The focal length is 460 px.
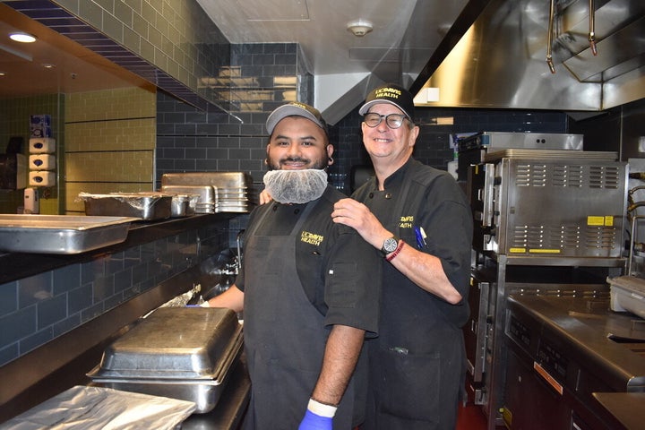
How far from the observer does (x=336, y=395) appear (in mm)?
1316

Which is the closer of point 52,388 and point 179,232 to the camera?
point 52,388

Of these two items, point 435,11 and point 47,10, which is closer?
point 47,10

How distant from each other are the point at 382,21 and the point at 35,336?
3.05 metres

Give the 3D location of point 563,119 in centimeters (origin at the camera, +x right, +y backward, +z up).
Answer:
(279, -526, 110)

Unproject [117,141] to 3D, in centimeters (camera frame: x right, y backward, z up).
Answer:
(-247, -550, 88)

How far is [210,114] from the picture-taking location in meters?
4.08

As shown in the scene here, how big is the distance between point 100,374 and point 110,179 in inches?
187

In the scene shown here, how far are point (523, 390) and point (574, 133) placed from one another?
2.91 meters

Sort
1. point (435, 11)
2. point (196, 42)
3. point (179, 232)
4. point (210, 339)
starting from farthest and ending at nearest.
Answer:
point (196, 42), point (179, 232), point (435, 11), point (210, 339)

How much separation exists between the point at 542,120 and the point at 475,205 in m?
2.33

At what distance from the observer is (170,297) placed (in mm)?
2615

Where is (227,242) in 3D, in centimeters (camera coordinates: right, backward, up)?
(-85, -406, -24)

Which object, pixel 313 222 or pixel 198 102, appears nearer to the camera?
pixel 313 222

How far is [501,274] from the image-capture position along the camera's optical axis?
3191 mm

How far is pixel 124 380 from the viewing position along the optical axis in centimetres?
131

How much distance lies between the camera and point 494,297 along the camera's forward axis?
327cm

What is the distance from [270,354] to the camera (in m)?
1.44

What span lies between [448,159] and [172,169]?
352 centimetres

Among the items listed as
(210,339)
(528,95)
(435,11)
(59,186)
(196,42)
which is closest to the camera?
(210,339)

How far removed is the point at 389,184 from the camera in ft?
6.35

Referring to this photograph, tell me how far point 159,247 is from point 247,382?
132 cm

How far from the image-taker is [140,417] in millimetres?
1096
